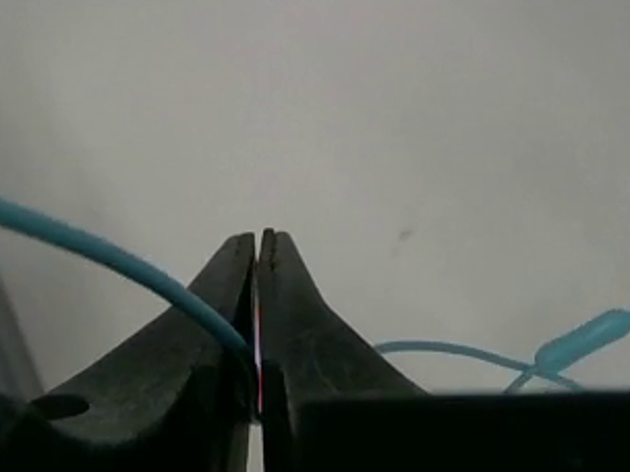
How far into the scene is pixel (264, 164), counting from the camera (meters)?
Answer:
0.365 meters
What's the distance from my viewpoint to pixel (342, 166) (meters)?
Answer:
0.343 meters
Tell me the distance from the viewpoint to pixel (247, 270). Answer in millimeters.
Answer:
122 millimeters
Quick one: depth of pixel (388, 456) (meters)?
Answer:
0.033 meters
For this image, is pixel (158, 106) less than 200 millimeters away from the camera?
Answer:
no
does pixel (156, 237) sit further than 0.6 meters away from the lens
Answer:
no
